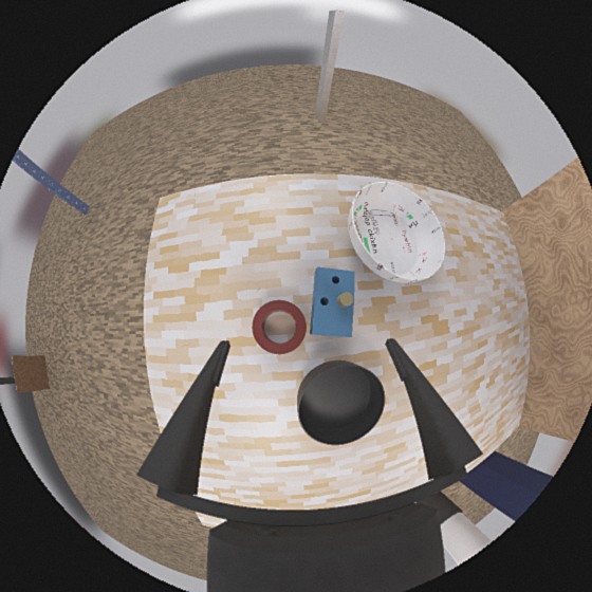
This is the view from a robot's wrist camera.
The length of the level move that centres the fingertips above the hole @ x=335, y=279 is 64 mm.
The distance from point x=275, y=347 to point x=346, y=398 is 95 mm.
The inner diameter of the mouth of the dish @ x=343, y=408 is 81 mm.
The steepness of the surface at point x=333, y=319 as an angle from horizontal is 0 degrees.
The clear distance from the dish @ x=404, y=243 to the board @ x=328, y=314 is 14 mm.
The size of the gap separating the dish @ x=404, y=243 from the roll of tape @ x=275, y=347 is 79 mm.
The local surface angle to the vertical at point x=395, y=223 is 90 degrees.
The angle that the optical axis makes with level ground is 80 degrees.
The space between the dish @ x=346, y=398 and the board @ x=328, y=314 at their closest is 24 mm.
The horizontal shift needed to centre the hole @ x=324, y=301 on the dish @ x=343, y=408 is 101 mm.
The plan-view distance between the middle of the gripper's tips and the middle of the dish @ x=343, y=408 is 75 mm.
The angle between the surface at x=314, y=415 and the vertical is 89 degrees.
